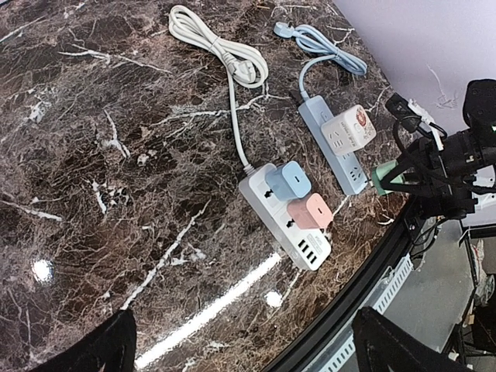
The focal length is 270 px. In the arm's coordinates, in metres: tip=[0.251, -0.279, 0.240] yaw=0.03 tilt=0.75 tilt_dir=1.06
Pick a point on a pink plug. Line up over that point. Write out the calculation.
Pink plug: at (311, 212)
Going straight down, the gripper lands at: (164, 269)
Offset right in the picture ≈ 0.157 m
Offset up in the picture ≈ 0.065 m
Picture right, in the arm's axes = (cos(yaw), sin(yaw)) = (cos(0.03), sin(0.03)) = (1.000, 0.030)
Picture up, in the arm's axes = (-sin(yaw), cos(yaw)) = (-0.030, 1.000)
Move = offset right · picture right + offset up · picture up = 0.157 · (1.000, 0.030) + 0.065 · (-0.030, 1.000) = (0.155, 0.070) m
New position = tip + move = (0.251, -0.279) + (0.155, 0.070) = (0.406, -0.209) m
Length of the move = √(0.155² + 0.070²) = 0.170 m
Lined up to begin with (within 0.02 m)? 0.170 ≥ 0.02, so no
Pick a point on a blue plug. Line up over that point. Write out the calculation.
Blue plug: at (288, 181)
Going straight down, the gripper lands at: (164, 269)
Offset right in the picture ≈ 0.127 m
Offset up in the picture ≈ 0.100 m
Picture right, in the arm's axes = (cos(yaw), sin(yaw)) = (cos(0.03), sin(0.03)) = (1.000, 0.030)
Picture up, in the arm's axes = (-sin(yaw), cos(yaw)) = (-0.030, 1.000)
Move = offset right · picture right + offset up · picture up = 0.127 · (1.000, 0.030) + 0.100 · (-0.030, 1.000) = (0.124, 0.104) m
New position = tip + move = (0.251, -0.279) + (0.124, 0.104) = (0.375, -0.175) m
Length of the move = √(0.124² + 0.104²) = 0.162 m
Lined up to begin with (within 0.02 m)? 0.162 ≥ 0.02, so no
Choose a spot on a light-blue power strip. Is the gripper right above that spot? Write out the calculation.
Light-blue power strip: at (314, 110)
Going straight down, the gripper lands at: (164, 269)
Offset right in the picture ≈ 0.215 m
Offset up in the picture ≈ 0.233 m
Picture right, in the arm's axes = (cos(yaw), sin(yaw)) = (cos(0.03), sin(0.03)) = (1.000, 0.030)
Picture up, in the arm's axes = (-sin(yaw), cos(yaw)) = (-0.030, 1.000)
Move = offset right · picture right + offset up · picture up = 0.215 · (1.000, 0.030) + 0.233 · (-0.030, 1.000) = (0.208, 0.239) m
New position = tip + move = (0.251, -0.279) + (0.208, 0.239) = (0.459, -0.040) m
Length of the move = √(0.208² + 0.239²) = 0.317 m
Lined up (within 0.02 m)? 0.317 ≥ 0.02, so no
